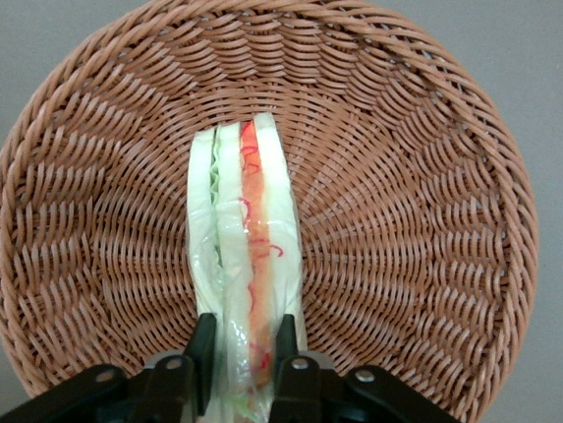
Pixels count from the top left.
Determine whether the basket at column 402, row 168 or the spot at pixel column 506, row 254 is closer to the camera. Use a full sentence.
In this photo, of the basket at column 402, row 168 and the spot at pixel column 506, row 254, the one closer to the camera is the spot at pixel column 506, row 254.

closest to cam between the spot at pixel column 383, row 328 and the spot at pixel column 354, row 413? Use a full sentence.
Depth-wise, of the spot at pixel column 383, row 328 and the spot at pixel column 354, row 413, the nearer is the spot at pixel column 354, row 413.

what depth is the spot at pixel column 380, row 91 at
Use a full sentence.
The distance between the lens and the spot at pixel column 380, row 91 is 21.5 centimetres.

